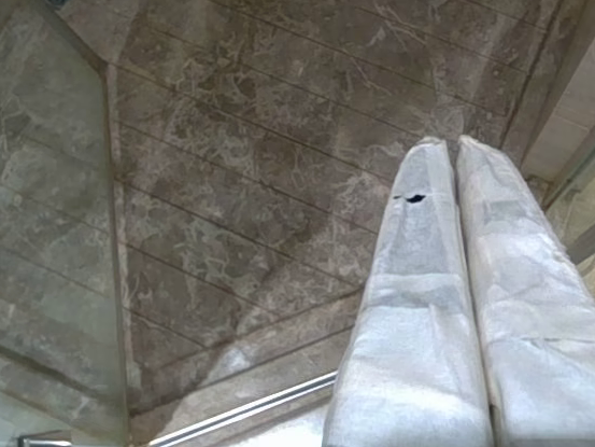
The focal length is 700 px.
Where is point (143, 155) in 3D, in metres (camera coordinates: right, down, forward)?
(-0.209, -0.094, 1.016)

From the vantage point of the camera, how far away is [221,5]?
1.067 metres

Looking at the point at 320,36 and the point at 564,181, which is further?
the point at 320,36

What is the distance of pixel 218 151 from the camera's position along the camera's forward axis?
1008 mm

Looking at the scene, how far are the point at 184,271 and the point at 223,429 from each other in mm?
209

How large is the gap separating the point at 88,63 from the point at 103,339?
349 millimetres

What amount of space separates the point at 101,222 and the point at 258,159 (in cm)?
22.1

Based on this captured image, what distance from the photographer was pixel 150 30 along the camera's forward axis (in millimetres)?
1065

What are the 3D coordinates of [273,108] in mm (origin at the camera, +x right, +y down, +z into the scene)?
(-31, -163, 1018)

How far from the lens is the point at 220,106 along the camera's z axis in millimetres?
1026

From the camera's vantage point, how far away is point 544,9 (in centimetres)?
102.5

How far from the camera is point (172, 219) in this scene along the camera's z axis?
989mm

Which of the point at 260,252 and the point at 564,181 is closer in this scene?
the point at 564,181

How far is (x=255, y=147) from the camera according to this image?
1.005m

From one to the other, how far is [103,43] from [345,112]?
1.206 feet

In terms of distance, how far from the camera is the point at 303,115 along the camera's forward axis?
101.1 cm

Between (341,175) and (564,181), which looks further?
(341,175)

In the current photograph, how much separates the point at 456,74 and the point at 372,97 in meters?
0.128

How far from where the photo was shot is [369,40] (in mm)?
1034

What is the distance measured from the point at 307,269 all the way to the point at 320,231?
0.182ft

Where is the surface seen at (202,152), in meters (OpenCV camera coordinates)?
(-0.128, -0.099, 1.009)
